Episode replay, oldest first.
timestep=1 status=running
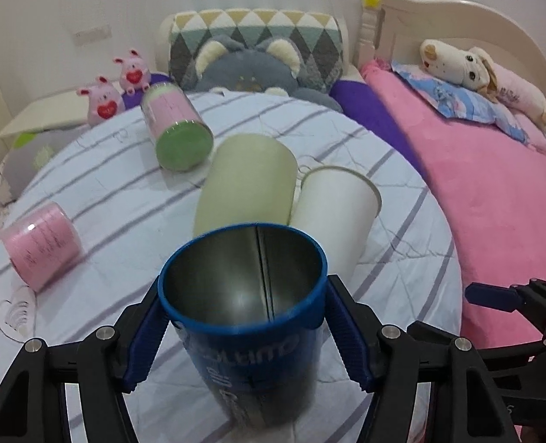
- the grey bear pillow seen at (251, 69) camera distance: 29.7 in.
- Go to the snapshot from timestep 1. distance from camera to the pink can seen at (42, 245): 6.3 in.
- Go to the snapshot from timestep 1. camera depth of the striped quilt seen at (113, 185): 10.6 in.
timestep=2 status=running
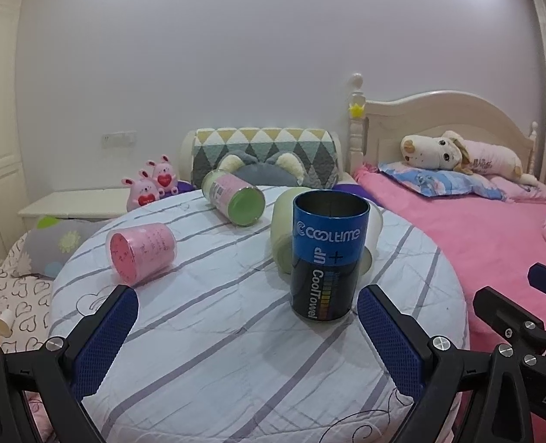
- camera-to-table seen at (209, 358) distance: 7.4 in.
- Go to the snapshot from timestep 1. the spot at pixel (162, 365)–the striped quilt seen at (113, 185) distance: 8.3 in.
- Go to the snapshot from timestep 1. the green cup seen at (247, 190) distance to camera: 7.3 in.
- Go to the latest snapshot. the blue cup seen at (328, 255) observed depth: 8.0 in.
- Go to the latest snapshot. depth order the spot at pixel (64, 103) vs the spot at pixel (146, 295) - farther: The spot at pixel (64, 103).
